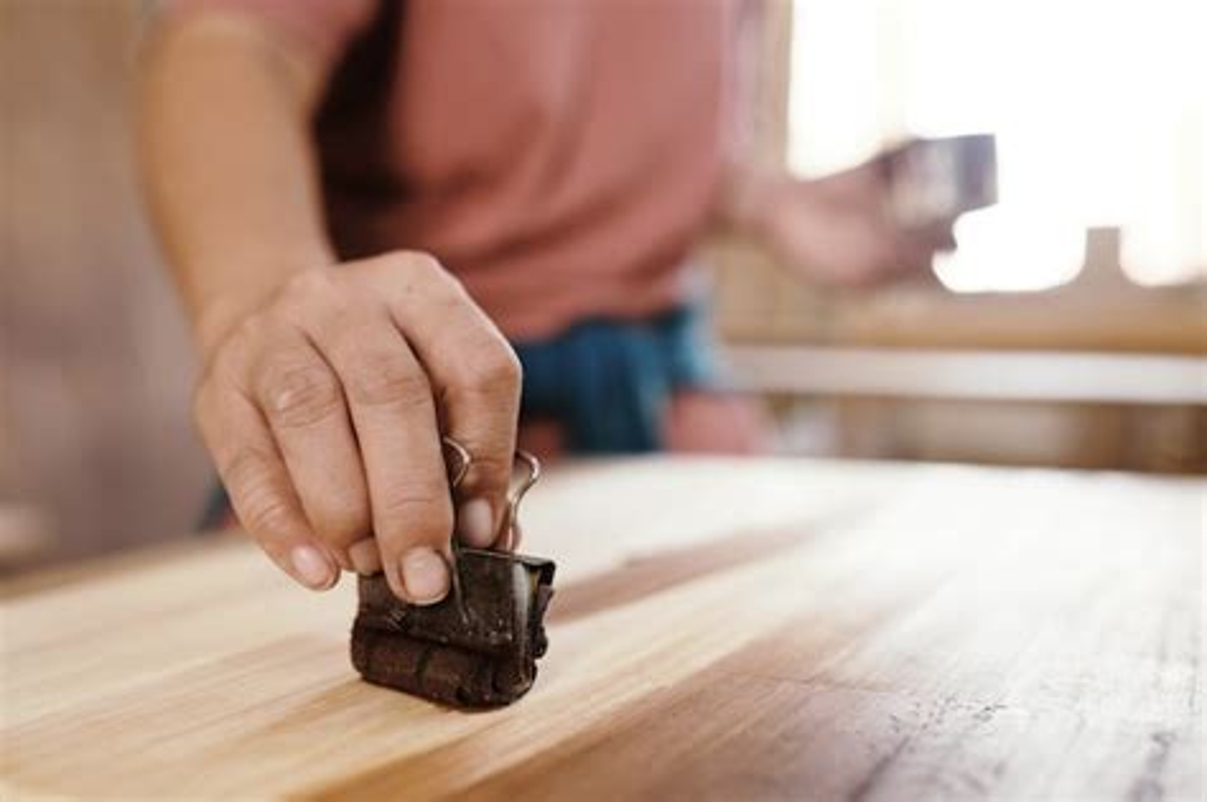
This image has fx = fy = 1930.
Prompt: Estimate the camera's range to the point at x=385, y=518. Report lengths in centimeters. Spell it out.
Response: Forty-six centimetres

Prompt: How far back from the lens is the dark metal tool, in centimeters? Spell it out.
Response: Forty-seven centimetres

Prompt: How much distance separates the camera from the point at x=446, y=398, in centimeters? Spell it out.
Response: Forty-eight centimetres

